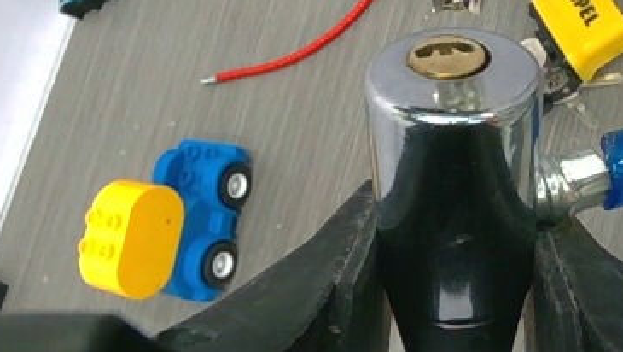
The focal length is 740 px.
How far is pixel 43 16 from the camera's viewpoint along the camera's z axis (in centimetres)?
63.9

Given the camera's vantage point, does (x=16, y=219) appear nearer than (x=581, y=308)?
No

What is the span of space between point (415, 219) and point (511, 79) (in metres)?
0.024

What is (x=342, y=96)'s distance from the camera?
45.1cm

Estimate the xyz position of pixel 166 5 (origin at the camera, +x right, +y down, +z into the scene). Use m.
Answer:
(-0.103, -0.125, 0.565)

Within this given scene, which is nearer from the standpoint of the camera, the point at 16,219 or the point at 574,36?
the point at 574,36

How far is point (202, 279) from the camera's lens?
46.2 cm

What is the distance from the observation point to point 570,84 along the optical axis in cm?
34.5

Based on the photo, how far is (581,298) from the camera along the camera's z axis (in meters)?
0.084

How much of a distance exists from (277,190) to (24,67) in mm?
282

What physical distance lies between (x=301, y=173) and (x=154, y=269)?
97 mm

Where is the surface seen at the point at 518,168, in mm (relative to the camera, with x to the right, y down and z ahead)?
(28, -1, 97)

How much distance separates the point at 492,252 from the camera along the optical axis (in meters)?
0.103

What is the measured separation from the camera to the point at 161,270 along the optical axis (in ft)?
1.486

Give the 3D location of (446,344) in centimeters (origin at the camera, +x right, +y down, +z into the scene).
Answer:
(2.1, 2.6, 11.5)

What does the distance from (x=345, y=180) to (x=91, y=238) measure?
142 mm

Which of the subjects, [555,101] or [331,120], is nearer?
[555,101]

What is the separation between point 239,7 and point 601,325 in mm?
468

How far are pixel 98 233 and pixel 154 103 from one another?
0.140 metres

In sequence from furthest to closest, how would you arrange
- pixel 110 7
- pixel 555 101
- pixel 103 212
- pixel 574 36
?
1. pixel 110 7
2. pixel 103 212
3. pixel 555 101
4. pixel 574 36

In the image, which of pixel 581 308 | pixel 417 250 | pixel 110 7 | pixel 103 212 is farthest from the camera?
pixel 110 7

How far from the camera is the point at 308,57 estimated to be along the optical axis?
0.473 meters

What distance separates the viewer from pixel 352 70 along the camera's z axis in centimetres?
44.9
